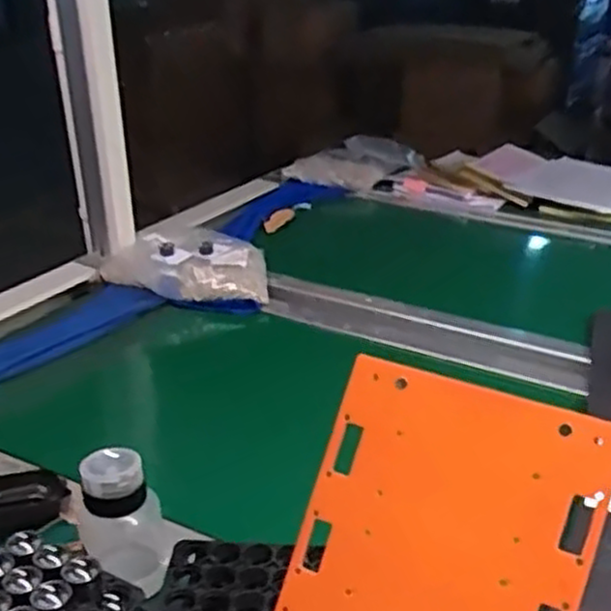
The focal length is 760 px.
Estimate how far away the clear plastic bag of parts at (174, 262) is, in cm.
108.6
